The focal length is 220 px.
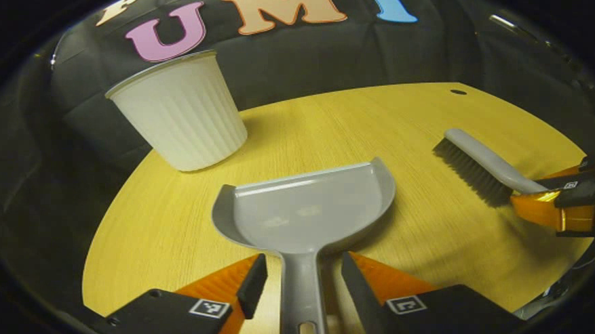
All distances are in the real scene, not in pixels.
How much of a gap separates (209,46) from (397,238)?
0.61 m

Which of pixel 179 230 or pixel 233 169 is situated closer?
pixel 179 230

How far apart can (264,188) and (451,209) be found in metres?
0.21

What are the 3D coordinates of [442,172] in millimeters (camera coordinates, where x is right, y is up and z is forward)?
(169, -4, 213)

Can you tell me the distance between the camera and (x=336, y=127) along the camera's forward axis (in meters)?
0.37

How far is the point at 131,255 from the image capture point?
20.0 centimetres

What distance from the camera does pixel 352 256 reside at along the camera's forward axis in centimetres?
12.3

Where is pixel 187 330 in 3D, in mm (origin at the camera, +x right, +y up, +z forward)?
(-38, -62, 46)

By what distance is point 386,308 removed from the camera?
62 millimetres

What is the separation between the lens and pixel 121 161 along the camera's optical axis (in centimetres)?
62.6

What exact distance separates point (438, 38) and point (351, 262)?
2.614 ft

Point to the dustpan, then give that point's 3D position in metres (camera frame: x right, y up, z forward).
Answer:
[307,208], at (0.010, -0.048, 0.218)

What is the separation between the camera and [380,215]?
0.530ft

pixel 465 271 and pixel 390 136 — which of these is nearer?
pixel 465 271

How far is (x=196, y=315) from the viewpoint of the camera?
56 millimetres

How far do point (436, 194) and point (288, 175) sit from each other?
18.0 cm

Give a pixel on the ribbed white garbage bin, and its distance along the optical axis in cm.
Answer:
(182, 113), 26.8 cm

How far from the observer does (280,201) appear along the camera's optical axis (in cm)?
23.5
